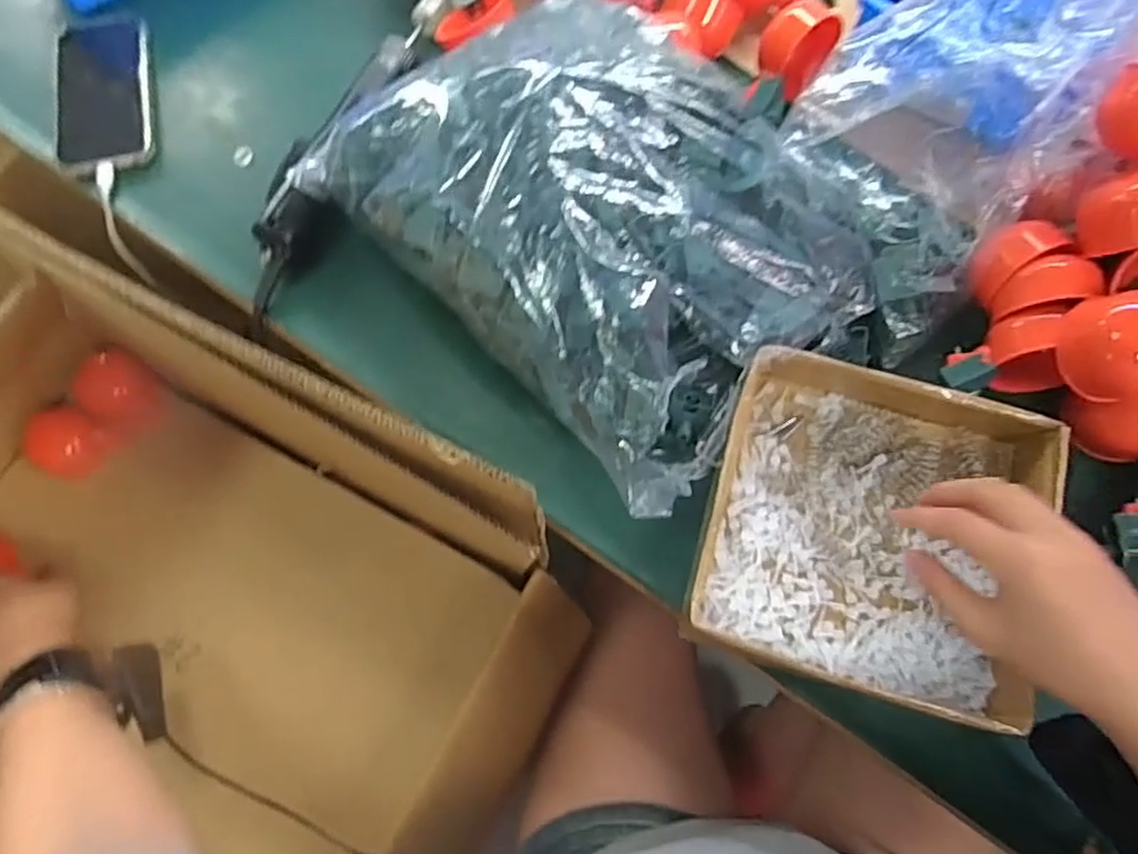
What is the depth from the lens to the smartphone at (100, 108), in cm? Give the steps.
Edges: (118, 15), (118, 172)
True size across the line of sight ≈ 12.7 cm
Size in pixels = 172 - 15 = 157 px
Focal length ≈ 690 px
Distance from the camera = focal length * true size / size in pixels = 690 * 12.7 / 157 = 55.8 cm
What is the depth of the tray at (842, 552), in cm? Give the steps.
Edges: (687, 603), (1034, 694)
True size across the line of sight ≈ 21.7 cm
Size in pixels = sqrt((1034 - 687)^2 + (694 - 603)^2) = 359 px
Distance from the camera = focal length * true size / size in pixels = 690 * 21.7 / 359 = 41.7 cm
